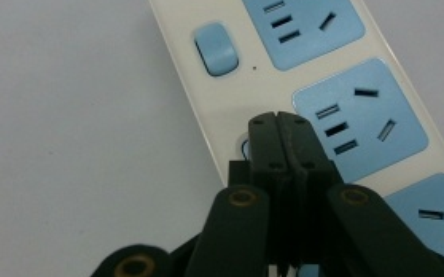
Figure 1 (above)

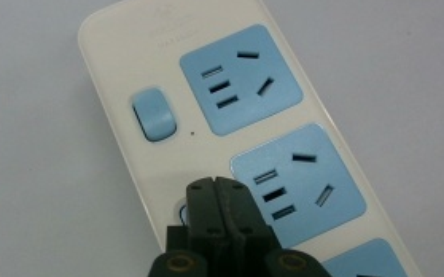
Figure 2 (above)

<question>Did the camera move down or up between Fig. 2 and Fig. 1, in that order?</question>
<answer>down</answer>
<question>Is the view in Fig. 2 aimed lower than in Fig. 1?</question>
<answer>no</answer>
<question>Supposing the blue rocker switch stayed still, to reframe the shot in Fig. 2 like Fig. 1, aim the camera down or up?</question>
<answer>down</answer>
